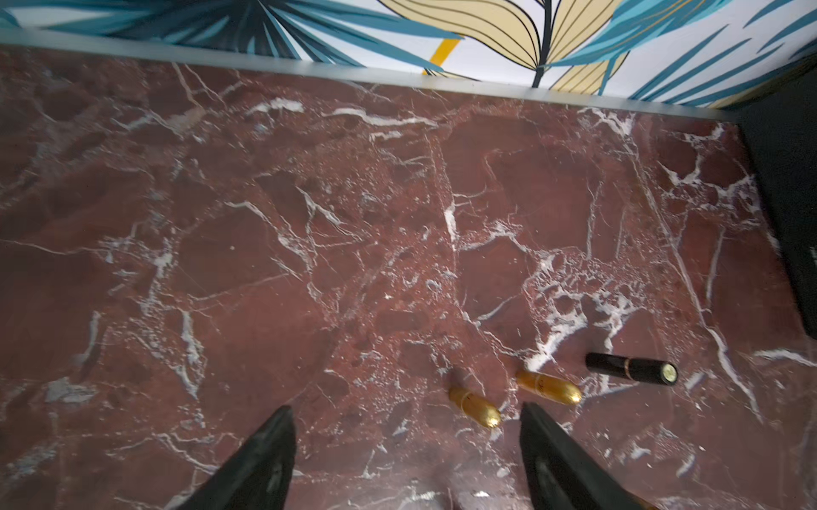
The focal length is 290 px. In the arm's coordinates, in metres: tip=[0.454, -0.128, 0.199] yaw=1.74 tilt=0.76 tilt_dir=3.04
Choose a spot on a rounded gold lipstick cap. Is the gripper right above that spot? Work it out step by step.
Rounded gold lipstick cap: pixel (560, 390)
Going straight down, the gripper lands at: (359, 363)
Offset right in the picture ≈ 0.157 m
Offset up in the picture ≈ -0.018 m
Picture right, in the arm's axes = (cos(yaw), sin(yaw)) = (cos(1.74), sin(1.74)) = (-0.168, 0.986)
Picture up, in the arm's axes = (-sin(yaw), cos(yaw)) = (-0.986, -0.168)
Move = offset right · picture right + offset up · picture up = 0.157 · (-0.168, 0.986) + (-0.018) · (-0.986, -0.168) = (-0.009, 0.158) m
Goal = tip + move = (0.454, -0.128) + (-0.009, 0.158) = (0.445, 0.030) m
Length of the move = √((-0.009)² + 0.158²) = 0.158 m
Lined up (within 0.02 m)? 0.158 ≥ 0.02, so no
